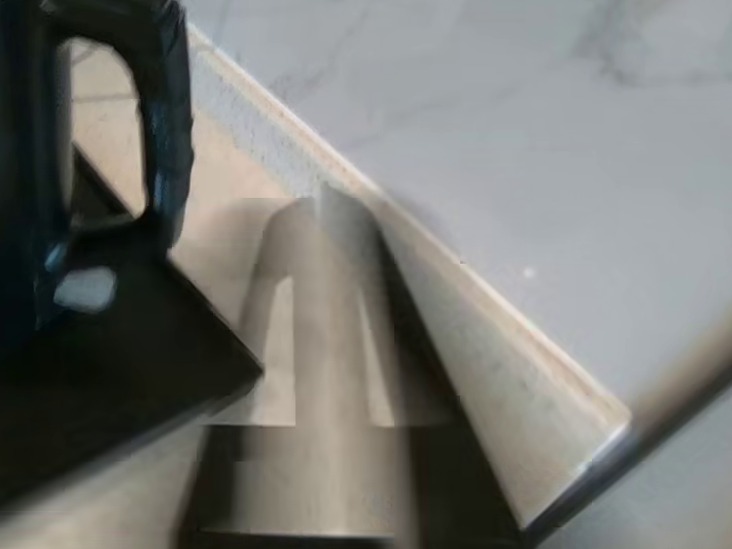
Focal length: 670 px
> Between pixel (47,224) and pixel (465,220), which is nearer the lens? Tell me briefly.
Pixel (47,224) is the nearer one.
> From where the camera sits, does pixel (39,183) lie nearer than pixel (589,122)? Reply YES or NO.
YES
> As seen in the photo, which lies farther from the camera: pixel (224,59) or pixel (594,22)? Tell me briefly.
Pixel (224,59) is further.
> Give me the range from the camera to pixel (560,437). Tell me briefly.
About 0.372 m from the camera.
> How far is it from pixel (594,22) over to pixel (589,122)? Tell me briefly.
Estimated: 0.045 m.
